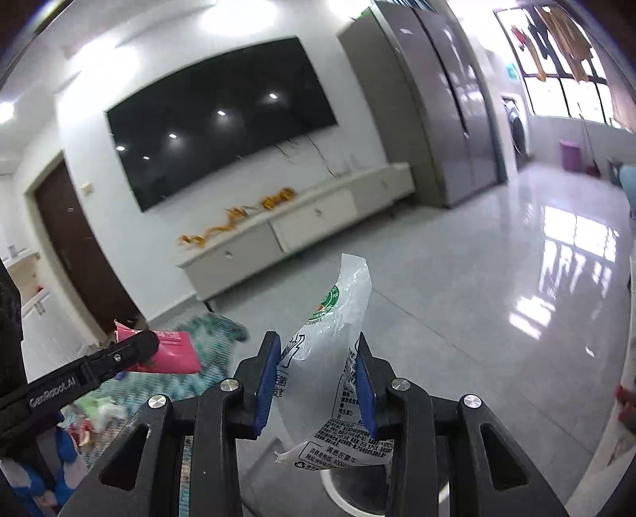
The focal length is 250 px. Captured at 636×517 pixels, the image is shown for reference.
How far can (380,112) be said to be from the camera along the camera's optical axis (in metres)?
1.632

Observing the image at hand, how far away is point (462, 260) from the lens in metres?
1.087

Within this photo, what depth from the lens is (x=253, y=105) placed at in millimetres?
1354

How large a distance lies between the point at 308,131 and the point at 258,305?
50.32 inches

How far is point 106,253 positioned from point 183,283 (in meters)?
0.704

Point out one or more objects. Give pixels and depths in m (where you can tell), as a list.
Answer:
- clear white printed plastic bag (334, 365)
- pink wrapper (174, 351): 0.152 m

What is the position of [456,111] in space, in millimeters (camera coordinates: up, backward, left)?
(1268, -1317, -1090)

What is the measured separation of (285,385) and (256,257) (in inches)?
57.93

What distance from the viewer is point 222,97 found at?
1253mm

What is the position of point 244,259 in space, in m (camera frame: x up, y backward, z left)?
(0.110, -1.502, 0.438)

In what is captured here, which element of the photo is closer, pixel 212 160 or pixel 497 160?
pixel 212 160

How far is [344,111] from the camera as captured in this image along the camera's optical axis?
165.5cm

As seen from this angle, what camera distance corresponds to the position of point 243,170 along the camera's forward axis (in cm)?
155.9

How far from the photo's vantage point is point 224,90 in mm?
1237

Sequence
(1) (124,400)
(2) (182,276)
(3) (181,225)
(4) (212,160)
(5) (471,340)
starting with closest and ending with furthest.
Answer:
(1) (124,400) < (5) (471,340) < (4) (212,160) < (3) (181,225) < (2) (182,276)

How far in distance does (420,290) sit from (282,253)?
2.993ft

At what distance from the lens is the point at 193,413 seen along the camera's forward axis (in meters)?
0.066

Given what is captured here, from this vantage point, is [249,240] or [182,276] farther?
[182,276]
